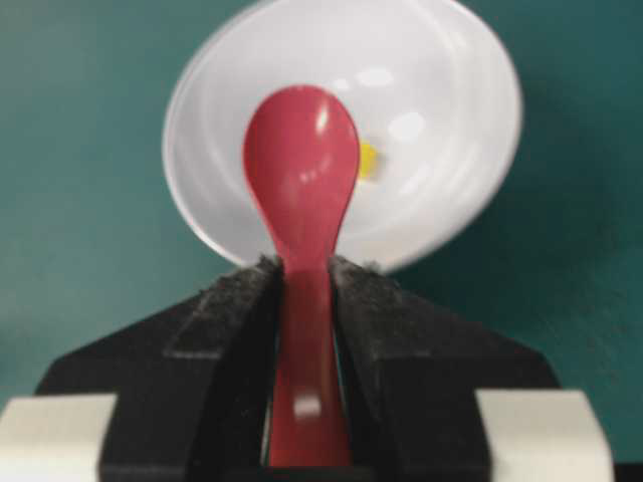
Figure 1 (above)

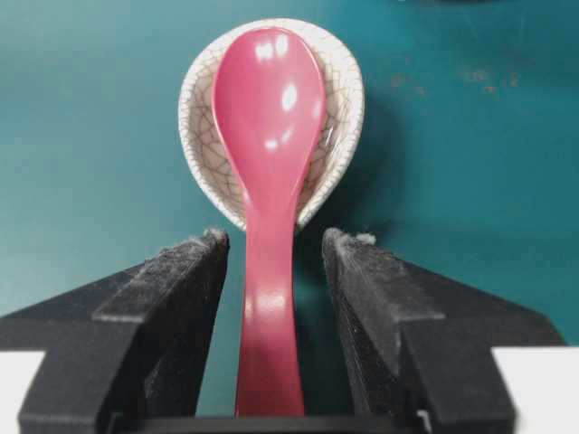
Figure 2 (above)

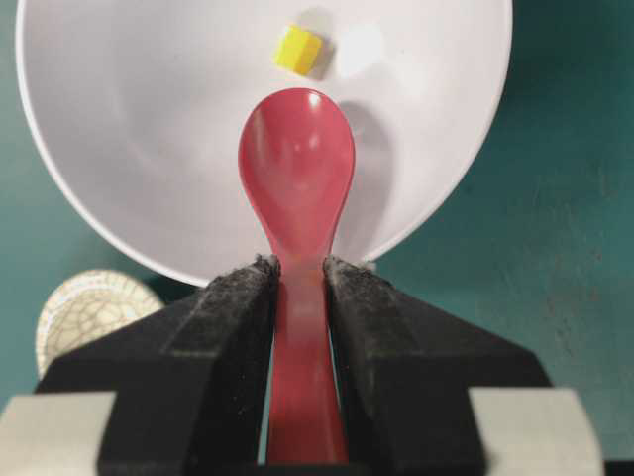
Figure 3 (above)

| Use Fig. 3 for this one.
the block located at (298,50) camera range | 22.7 centimetres |
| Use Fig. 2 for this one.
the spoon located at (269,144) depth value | 19.5 centimetres |
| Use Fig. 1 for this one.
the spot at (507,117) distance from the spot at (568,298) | 9.1 centimetres |
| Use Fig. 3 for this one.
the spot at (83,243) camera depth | 28.2 centimetres |
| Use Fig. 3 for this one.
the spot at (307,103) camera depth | 20.1 centimetres |
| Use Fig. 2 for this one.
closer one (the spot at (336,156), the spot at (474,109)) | the spot at (336,156) |
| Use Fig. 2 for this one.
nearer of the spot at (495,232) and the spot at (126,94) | the spot at (495,232) |
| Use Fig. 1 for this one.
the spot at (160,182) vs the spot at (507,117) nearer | the spot at (507,117) |
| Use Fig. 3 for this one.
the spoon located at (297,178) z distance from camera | 19.1 centimetres |
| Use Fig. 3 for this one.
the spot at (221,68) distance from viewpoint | 24.5 centimetres |
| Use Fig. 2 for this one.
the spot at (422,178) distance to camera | 20.9 centimetres |
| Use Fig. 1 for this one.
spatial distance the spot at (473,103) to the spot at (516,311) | 9.7 centimetres |
